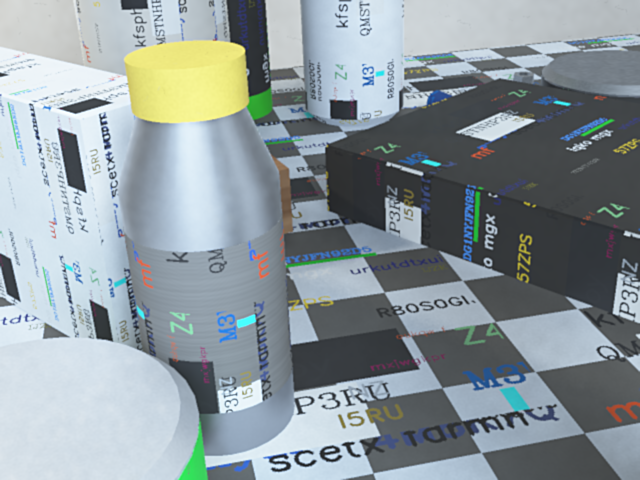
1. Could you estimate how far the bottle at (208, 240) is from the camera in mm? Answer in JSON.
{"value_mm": 208}
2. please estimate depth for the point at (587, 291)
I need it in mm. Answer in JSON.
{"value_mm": 301}
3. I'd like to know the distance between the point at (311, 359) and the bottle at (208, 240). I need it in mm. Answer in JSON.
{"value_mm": 85}
